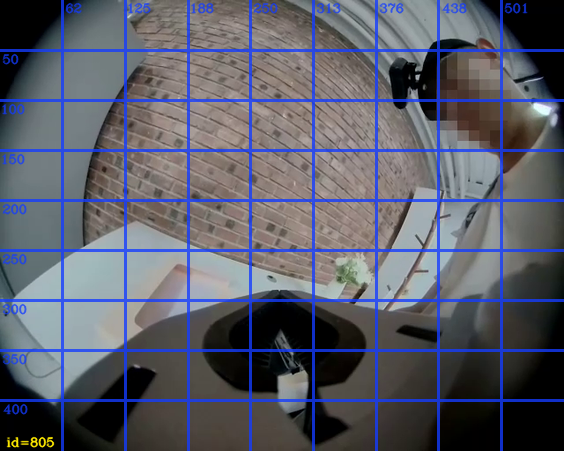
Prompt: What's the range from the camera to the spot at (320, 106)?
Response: 53.2 centimetres.

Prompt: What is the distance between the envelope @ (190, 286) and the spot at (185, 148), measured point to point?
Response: 52.5 centimetres.

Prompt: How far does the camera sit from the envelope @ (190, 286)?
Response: 34.4 centimetres.

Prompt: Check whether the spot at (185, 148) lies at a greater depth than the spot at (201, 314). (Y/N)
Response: Y.

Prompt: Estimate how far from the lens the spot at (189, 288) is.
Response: 33.7 centimetres.

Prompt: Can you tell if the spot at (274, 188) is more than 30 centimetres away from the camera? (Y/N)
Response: Y.

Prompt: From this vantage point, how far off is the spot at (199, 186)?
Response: 49.7 centimetres.

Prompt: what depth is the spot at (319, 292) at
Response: 72.9 centimetres.

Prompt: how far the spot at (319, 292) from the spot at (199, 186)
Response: 83.3 centimetres.

